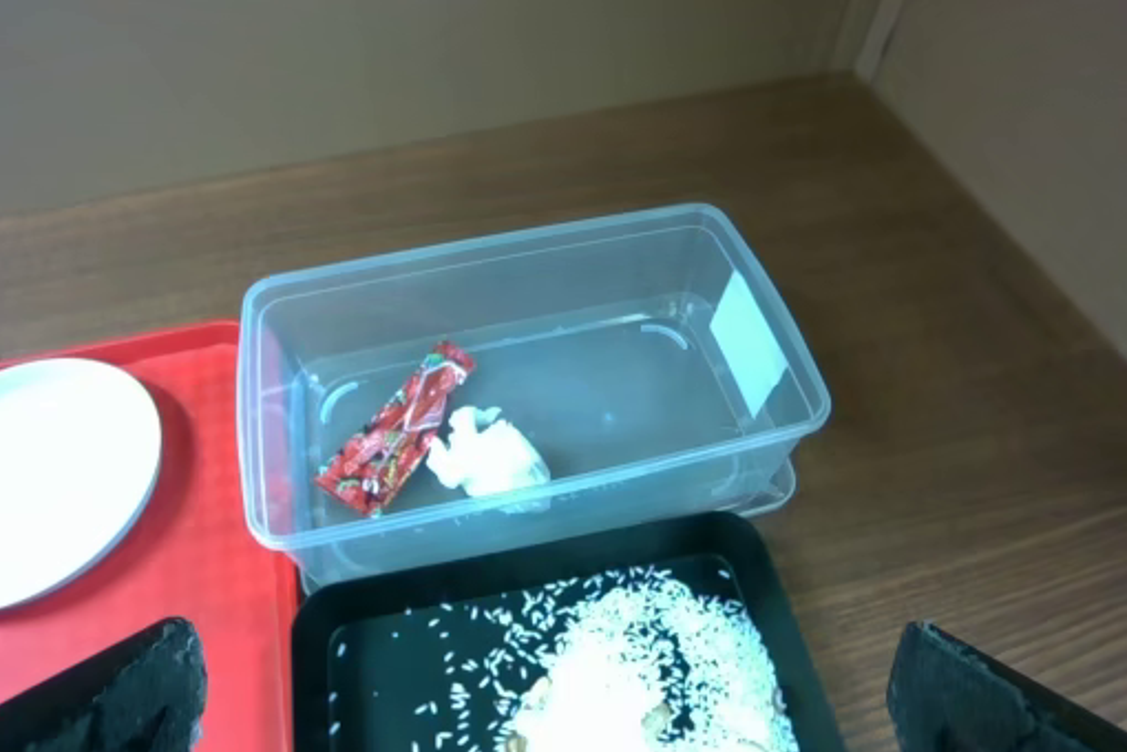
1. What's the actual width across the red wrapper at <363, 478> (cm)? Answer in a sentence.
It's about 4.2 cm across.
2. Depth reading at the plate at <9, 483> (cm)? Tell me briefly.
About 47.0 cm from the camera.
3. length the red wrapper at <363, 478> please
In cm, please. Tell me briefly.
About 13.1 cm, I think.
